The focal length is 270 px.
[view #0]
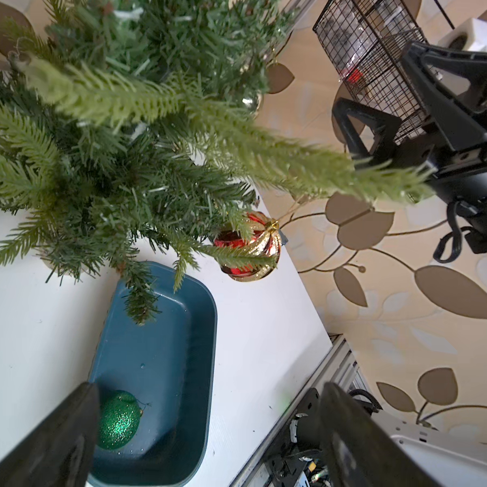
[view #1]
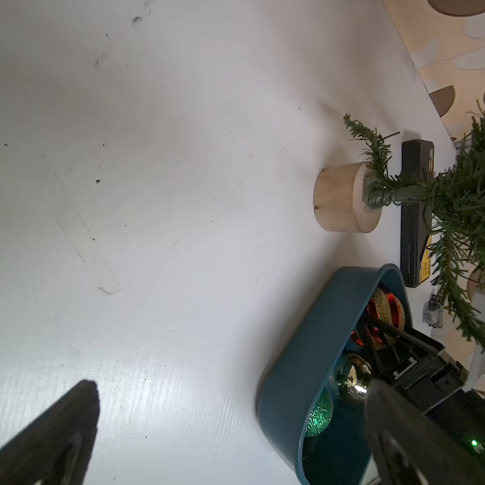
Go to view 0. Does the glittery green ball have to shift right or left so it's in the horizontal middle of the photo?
Right.
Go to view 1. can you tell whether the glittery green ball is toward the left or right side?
Right.
